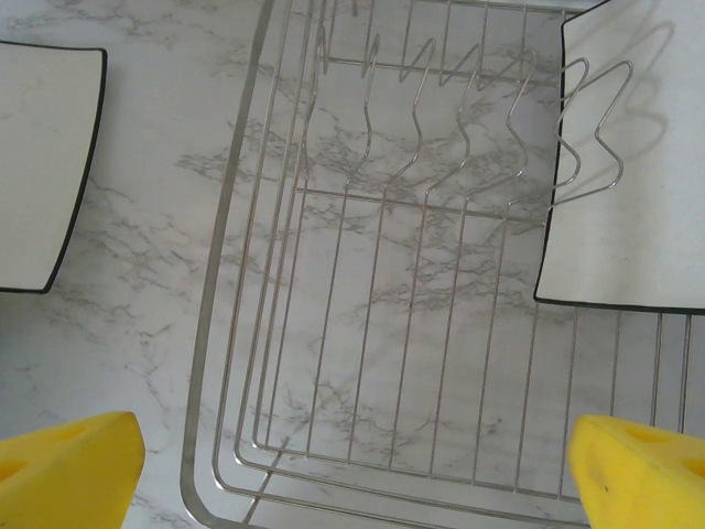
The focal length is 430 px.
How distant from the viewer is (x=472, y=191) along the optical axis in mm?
350

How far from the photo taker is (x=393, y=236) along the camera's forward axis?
1.148 feet

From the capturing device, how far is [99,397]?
35.1 cm

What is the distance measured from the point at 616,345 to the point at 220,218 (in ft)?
0.990

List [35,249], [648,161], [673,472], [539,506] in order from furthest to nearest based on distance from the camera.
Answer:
1. [35,249]
2. [539,506]
3. [648,161]
4. [673,472]

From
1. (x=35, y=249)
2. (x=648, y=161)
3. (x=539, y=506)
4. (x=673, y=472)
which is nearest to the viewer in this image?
(x=673, y=472)

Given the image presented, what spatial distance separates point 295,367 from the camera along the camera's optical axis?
1.128 ft

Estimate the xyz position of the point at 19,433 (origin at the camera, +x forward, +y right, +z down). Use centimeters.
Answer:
(35.2, -27.3, 13.6)

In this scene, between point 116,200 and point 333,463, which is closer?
point 333,463

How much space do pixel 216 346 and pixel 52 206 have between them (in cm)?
19.0

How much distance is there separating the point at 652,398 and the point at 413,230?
0.222m

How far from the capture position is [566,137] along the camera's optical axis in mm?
316

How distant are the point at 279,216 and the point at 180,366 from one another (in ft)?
0.478

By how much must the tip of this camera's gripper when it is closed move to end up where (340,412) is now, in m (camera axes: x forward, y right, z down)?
(0.245, -0.009, 0.077)

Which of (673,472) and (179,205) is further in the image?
(179,205)

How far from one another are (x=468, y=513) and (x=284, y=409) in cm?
16.0

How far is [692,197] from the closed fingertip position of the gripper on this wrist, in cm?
24.5

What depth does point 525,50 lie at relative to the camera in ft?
1.174

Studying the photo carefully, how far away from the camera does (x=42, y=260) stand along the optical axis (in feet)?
1.198

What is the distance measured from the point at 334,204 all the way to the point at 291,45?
14.6 centimetres

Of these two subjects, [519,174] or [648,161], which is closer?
[648,161]

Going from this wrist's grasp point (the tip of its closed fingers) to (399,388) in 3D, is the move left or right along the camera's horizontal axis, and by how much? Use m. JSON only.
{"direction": "right", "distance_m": 0.036}

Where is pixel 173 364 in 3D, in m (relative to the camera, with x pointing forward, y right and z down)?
(0.350, -0.145, 0.078)

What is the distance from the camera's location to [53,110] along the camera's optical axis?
1.243 ft

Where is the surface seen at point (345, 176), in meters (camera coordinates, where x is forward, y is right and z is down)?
(0.357, -0.006, -0.075)

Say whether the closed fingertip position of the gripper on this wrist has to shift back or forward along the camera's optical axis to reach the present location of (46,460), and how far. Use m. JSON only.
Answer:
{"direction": "back", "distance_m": 0.024}

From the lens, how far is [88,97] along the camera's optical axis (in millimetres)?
378
